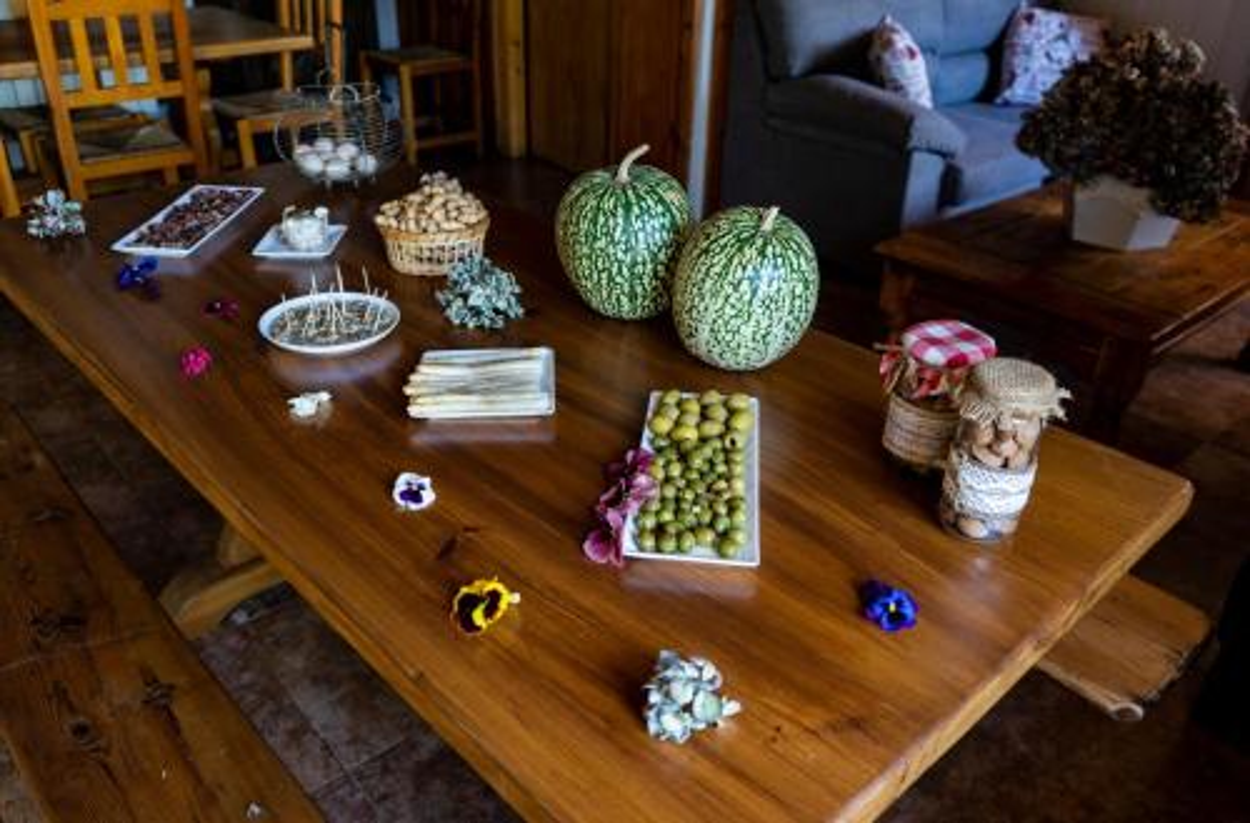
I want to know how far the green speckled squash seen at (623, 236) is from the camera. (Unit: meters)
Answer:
2.03 metres
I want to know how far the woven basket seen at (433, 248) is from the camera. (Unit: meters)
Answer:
2.25 metres
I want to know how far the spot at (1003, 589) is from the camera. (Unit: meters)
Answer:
1.64 metres
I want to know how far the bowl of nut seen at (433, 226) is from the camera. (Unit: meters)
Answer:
2.21 metres
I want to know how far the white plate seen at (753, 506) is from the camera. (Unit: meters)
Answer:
1.73 metres
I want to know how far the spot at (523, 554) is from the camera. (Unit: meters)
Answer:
1.68 metres
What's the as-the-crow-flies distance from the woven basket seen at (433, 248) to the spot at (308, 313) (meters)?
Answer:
0.23 metres
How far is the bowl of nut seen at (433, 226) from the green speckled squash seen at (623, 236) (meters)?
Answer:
0.34 metres
